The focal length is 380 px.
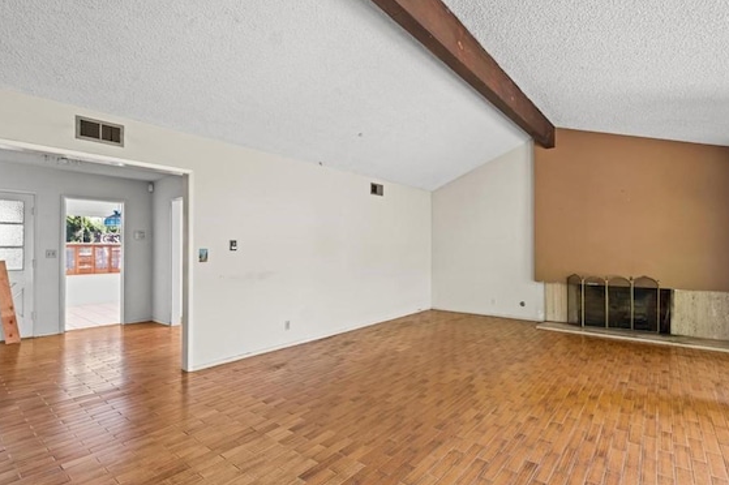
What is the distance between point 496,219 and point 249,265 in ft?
16.0

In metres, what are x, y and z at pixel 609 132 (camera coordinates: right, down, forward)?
(3.97, -1.78, 6.11)

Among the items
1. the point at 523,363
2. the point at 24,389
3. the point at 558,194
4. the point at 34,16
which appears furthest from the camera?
the point at 558,194

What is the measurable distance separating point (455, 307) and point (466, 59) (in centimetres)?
547

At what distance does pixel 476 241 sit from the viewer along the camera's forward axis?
25.2 ft

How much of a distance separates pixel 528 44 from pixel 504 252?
4.44 metres

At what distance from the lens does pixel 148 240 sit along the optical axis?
699 cm

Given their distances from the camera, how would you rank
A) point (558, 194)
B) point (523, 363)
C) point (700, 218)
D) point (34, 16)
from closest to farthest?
1. point (34, 16)
2. point (523, 363)
3. point (700, 218)
4. point (558, 194)

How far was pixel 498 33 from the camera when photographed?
348 cm

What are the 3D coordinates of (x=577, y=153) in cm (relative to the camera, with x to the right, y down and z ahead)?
(365, -153, 649)

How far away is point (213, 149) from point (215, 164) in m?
0.18

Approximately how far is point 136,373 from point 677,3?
5.70m

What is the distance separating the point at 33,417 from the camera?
3064 millimetres

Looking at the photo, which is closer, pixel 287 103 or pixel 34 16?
pixel 34 16

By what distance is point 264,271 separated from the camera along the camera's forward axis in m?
4.92

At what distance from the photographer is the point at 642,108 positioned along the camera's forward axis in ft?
15.2

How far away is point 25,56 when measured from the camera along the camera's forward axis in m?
2.77

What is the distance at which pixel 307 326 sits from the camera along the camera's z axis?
5526 mm

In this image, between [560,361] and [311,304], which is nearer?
[560,361]

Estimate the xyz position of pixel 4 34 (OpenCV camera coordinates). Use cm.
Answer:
(-238, -138, 257)

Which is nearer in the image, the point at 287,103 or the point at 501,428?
the point at 501,428

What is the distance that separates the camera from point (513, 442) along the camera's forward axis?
268 cm

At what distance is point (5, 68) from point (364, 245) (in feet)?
15.8
